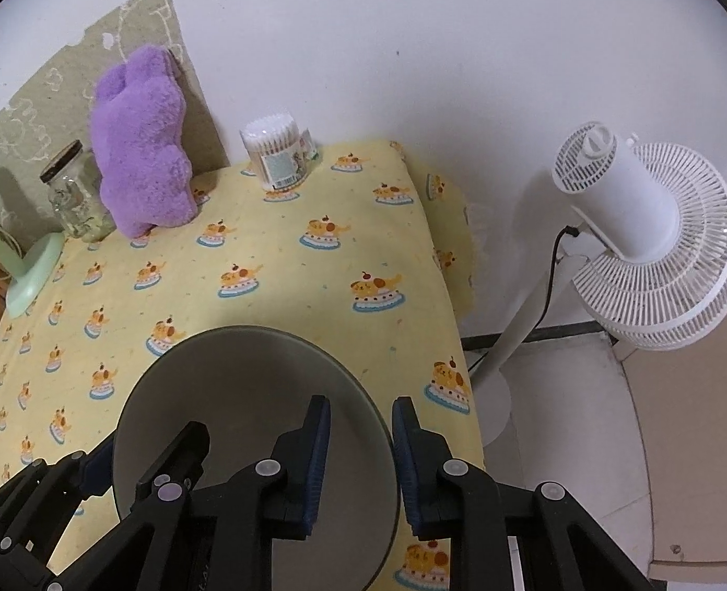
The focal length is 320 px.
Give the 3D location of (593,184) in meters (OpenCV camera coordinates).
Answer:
(0.218, -0.111, 0.237)

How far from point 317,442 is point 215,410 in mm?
74

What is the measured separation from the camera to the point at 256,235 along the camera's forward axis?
0.293m

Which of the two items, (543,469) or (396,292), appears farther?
(543,469)

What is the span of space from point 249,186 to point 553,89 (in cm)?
41.6

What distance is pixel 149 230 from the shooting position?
32.9cm

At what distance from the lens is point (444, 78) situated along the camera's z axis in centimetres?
31.9

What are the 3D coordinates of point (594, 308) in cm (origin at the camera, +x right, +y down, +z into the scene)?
(30.2, 0.9, 34.2)

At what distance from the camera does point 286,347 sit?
12.6cm

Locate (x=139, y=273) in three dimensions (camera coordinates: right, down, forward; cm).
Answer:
(-24.3, -3.0, 28.9)

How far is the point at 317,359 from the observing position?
121 mm

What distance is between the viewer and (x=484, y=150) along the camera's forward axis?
40.4 cm

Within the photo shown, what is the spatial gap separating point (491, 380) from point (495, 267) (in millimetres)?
417

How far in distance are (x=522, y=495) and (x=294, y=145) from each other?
1.089 ft

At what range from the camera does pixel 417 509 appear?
0.064m

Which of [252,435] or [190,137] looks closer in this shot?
[252,435]

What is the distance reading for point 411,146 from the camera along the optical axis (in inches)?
15.67

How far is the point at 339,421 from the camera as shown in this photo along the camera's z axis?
11.5cm

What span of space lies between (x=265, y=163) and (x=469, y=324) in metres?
0.668

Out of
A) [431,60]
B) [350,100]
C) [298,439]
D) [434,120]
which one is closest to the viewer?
[298,439]

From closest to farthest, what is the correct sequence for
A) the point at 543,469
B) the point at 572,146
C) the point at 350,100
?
the point at 572,146, the point at 350,100, the point at 543,469

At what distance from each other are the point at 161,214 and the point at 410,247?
266 millimetres
